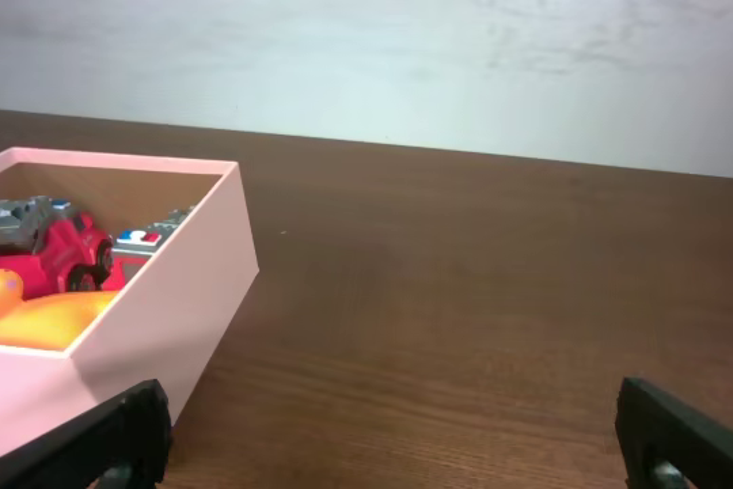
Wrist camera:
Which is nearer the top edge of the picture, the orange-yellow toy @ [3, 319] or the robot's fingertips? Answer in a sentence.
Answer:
The orange-yellow toy @ [3, 319] is closer to the top edge than the robot's fingertips.
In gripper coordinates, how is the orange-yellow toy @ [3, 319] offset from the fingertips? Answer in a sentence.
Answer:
In the tool frame, the offset from the fingertips to the orange-yellow toy @ [3, 319] is 214 mm left, 70 mm down and 132 mm forward.
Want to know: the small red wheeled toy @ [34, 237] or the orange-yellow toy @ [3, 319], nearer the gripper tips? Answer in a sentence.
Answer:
The closer one is the orange-yellow toy.
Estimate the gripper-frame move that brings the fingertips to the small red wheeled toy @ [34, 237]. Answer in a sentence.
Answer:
It's 238 mm left, 49 mm down and 199 mm forward in the gripper's frame.
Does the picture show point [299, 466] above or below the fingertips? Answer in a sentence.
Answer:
In the picture, point [299, 466] is below the fingertips.
